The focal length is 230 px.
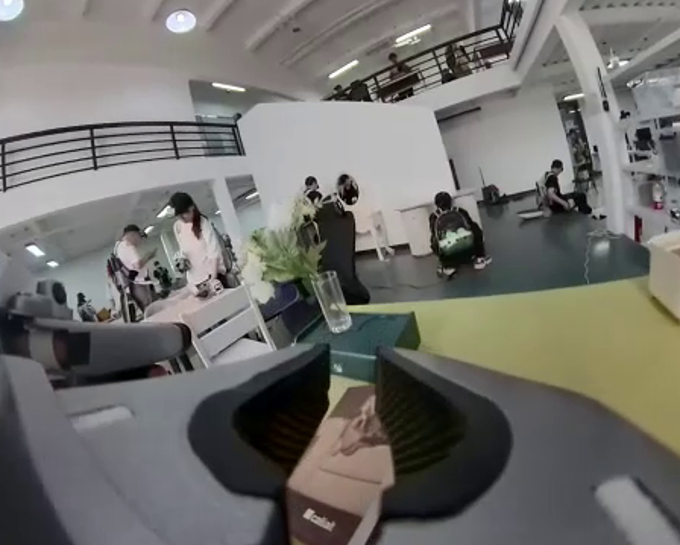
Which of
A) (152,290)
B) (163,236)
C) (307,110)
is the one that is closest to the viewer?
(152,290)

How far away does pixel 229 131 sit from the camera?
4370mm

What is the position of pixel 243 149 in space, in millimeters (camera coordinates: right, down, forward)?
(-2201, -2678, 4473)

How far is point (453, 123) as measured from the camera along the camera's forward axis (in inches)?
160.87

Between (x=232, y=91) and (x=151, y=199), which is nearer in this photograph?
(x=151, y=199)

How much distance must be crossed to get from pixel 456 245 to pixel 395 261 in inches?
48.29

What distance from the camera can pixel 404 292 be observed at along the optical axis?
2.286 meters

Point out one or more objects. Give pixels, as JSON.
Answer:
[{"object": "tan book", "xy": [343, 474]}]

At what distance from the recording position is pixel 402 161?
10.059 ft

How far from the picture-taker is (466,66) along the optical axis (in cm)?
308.8

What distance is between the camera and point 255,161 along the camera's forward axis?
13.683 feet

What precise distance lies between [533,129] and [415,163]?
332.3 cm

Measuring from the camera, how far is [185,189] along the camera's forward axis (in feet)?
12.636

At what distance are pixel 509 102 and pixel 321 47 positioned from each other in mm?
5279

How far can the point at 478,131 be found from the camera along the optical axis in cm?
391.6

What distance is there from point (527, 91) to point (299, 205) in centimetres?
599.5

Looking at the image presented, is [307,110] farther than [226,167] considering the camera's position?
No

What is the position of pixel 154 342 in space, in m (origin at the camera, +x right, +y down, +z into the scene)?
(-0.109, 0.045, 0.116)
